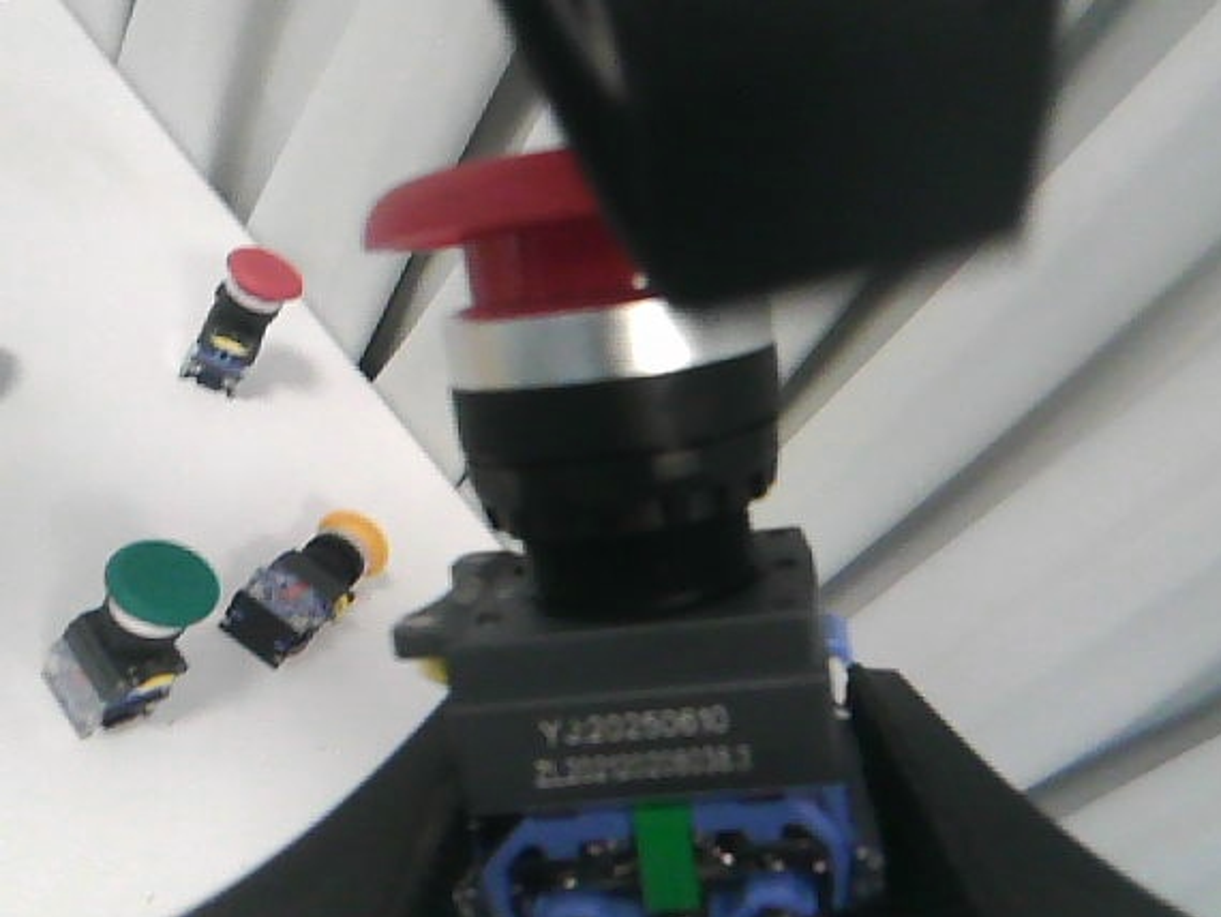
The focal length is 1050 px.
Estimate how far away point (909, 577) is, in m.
0.50
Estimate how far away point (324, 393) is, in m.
0.63
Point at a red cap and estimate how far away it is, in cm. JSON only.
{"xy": [545, 256], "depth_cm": 8.2}
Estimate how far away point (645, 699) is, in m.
0.09
